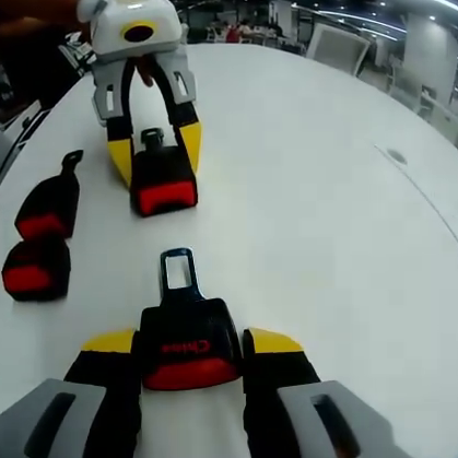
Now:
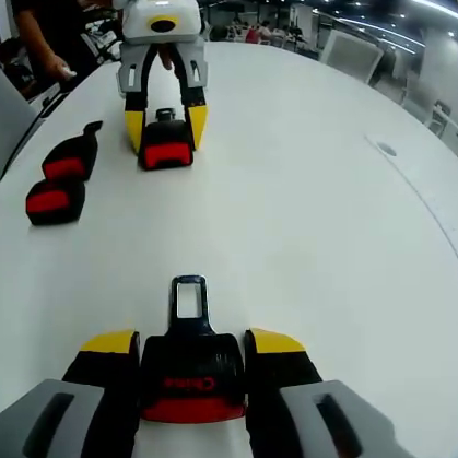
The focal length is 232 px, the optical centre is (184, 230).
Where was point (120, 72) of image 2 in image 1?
[96, 97]
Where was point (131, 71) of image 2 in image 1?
[109, 94]
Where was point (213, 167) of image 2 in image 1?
[219, 211]
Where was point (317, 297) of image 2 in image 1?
[344, 365]
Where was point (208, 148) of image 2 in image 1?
[209, 182]
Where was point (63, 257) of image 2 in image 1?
[57, 343]
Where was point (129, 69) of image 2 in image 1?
[106, 91]
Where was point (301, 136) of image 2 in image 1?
[309, 154]
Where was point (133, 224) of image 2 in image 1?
[132, 300]
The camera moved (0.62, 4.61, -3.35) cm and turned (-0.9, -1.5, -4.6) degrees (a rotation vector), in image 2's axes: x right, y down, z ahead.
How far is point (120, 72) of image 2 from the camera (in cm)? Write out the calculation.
In image 1: (96, 97)
Lens distortion: too large to triangulate
Estimated depth ≈ 19.9 cm
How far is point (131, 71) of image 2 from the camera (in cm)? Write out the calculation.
In image 1: (109, 94)
Lens distortion: too large to triangulate
Estimated depth ≈ 20.0 cm
